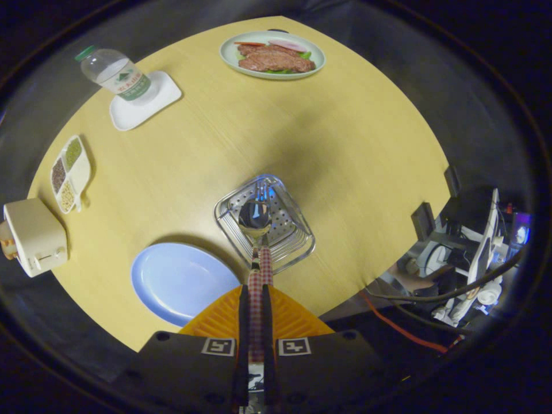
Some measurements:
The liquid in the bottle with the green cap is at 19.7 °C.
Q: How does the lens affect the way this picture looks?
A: It gives a wide, fisheye-like view with curved edges and dark corners.
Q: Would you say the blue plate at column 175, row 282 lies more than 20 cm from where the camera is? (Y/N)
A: Y
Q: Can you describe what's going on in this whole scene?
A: A gripper reaches over a light wooden table, holding a utensil with a checkered handle above a metal draining tray. Around it are a blue plate, a plate of what looks like meat with greens, a bottle on a white dish, and a divided dish of small grains or spices. Off to the right, beyond the table, is a cluttered area with cables and assorted items.
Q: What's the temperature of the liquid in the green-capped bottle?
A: 19.7 °C
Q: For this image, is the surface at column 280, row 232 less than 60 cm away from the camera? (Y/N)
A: Y
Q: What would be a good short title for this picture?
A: Gripper Over a Dining Table
